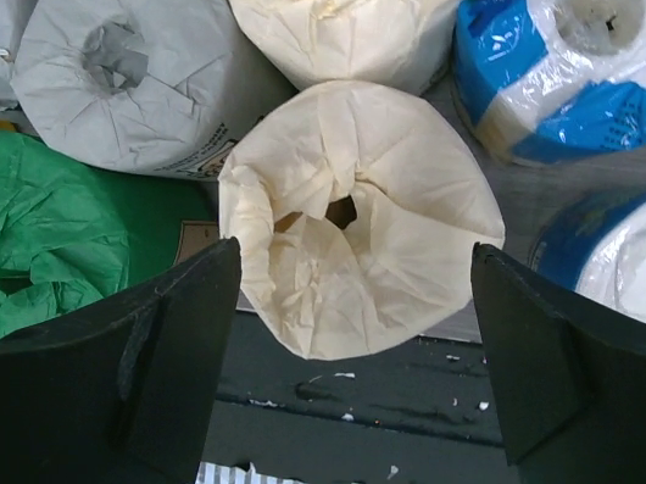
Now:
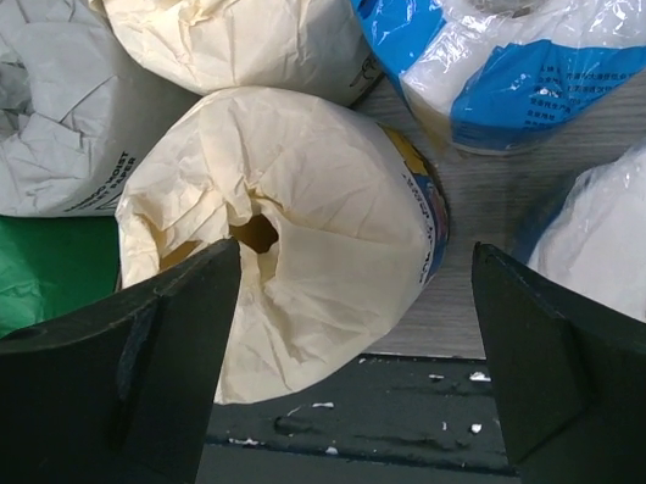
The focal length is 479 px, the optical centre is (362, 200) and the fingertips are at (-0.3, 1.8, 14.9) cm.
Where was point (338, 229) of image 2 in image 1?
[438, 216]
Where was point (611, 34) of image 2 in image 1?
out of view
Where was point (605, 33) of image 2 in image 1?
out of view
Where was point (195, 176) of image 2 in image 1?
[311, 154]
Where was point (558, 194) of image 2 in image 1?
[600, 207]
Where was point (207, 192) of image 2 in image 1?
[321, 170]
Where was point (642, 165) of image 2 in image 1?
out of view
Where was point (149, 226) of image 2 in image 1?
[268, 194]
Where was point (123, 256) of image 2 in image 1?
[228, 219]
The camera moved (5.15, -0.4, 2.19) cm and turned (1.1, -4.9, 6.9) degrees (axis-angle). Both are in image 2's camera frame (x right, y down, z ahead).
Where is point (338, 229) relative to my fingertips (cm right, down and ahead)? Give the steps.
Same point in image 1: (438, 216)
Lens distortion: small
With the camera's turn undone = (438, 216) rotated by (-1.1, 4.9, -6.9) degrees = (483, 214)
Disparity in x = 483 - 338 = 145 px
Pixels from centre = 483 - 362 = 121 px
Depth = (focal length · move right - pixels from centre · move ahead) / disparity = (479 · 5.15 - 121 · 2.19) / 145 = (2466.85 - 264.99) / 145 = 2201.86 / 145 = 15.2 cm
Right of the camera = (x - centre x) · depth / focal length = (338 - 362) · 15.2 / 479 = -0.8 cm
Down from the camera = (y - centre y) · depth / focal length = (229 - 200) · 15.2 / 479 = 0.9 cm
From the fingertips = (right, down, depth) - fingertips = (-0.8, 0.9, 15.2) - (-0.3, 1.8, 14.9) = (-0.5, -0.9, 0.3) cm
Between the fingers? maybe
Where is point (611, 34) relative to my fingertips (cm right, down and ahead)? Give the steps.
Same point in image 1: out of view, so can't triangulate
Depth by eye ≈ 13.0 cm
Right of the camera = (x - centre x) · depth / focal length = (611 - 362) · 13.0 / 479 = 6.8 cm
Down from the camera = (y - centre y) · depth / focal length = (34 - 200) · 13.0 / 479 = -4.5 cm
From the fingertips = (right, down, depth) - fingertips = (6.8, -4.5, 13.0) - (-0.3, 1.8, 14.9) = (7.1, -6.3, -1.9) cm
Between the fingers? no
